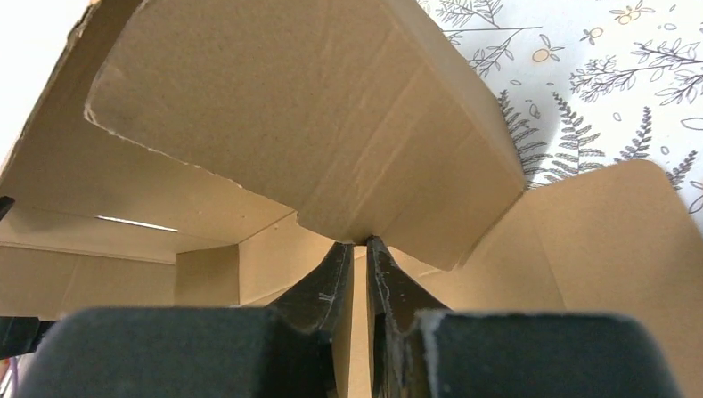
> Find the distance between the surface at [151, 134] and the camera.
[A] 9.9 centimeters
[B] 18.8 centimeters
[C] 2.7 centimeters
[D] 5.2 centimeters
[A]
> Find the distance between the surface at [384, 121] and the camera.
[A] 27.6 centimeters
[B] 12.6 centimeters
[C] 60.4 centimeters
[B]
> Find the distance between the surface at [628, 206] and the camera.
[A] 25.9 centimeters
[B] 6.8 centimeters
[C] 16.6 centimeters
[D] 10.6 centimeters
[C]
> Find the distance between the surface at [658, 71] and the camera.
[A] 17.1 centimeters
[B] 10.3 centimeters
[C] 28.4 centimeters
[A]
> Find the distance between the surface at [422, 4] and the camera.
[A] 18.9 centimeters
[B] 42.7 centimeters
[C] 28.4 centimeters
[C]
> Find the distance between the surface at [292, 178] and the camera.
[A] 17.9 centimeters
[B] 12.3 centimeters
[B]
